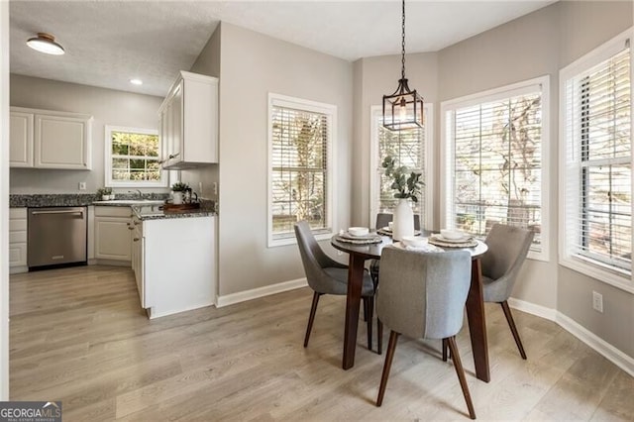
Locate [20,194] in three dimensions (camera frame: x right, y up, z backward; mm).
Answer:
(-4278, 236, -4438)

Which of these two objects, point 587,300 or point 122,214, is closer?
point 587,300

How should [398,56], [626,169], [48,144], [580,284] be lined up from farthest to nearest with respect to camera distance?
[48,144] → [398,56] → [580,284] → [626,169]

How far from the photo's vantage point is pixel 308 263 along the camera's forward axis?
2.27 metres

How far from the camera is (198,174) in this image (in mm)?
3926

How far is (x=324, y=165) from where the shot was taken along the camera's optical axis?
3.84 m

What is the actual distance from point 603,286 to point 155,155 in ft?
19.9

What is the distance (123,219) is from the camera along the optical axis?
14.9 feet

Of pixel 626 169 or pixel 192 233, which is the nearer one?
pixel 626 169

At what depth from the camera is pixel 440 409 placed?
5.40 ft

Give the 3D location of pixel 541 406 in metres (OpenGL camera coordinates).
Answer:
(1.21, -1.05, -1.66)

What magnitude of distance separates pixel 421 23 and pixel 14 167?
5.57 m

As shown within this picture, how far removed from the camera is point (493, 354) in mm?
2184

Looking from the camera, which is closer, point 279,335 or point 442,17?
point 279,335

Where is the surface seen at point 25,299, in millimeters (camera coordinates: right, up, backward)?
(-3010, -915, -3176)

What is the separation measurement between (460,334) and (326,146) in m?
2.48

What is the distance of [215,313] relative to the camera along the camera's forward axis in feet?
9.48

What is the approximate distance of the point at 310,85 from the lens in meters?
3.61

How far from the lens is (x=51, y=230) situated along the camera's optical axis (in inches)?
168

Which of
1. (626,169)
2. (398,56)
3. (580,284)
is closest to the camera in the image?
(626,169)

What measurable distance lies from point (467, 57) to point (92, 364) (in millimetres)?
4288

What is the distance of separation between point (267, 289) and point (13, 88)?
15.5 feet

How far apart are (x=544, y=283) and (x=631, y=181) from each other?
1.17 meters
